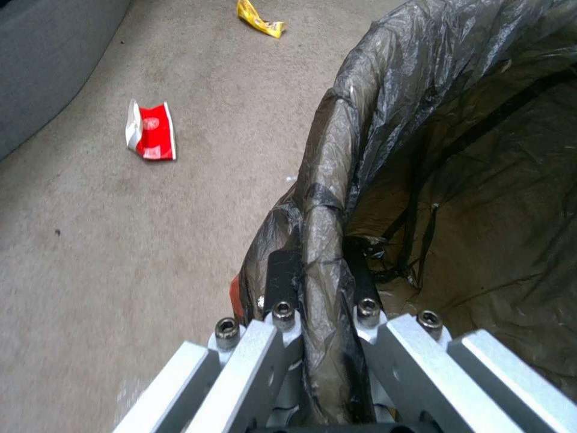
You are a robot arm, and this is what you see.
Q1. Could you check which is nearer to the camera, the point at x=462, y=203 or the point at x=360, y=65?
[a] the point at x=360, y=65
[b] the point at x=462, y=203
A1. [a] the point at x=360, y=65

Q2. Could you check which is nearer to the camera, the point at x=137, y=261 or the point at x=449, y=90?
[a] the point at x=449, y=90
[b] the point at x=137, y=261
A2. [a] the point at x=449, y=90

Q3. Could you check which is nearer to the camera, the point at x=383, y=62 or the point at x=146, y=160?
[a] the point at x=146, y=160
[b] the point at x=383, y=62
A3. [b] the point at x=383, y=62

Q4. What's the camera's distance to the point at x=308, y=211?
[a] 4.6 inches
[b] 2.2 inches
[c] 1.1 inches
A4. [a] 4.6 inches

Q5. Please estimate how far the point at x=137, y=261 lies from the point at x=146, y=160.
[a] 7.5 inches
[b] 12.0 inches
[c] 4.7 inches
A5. [a] 7.5 inches

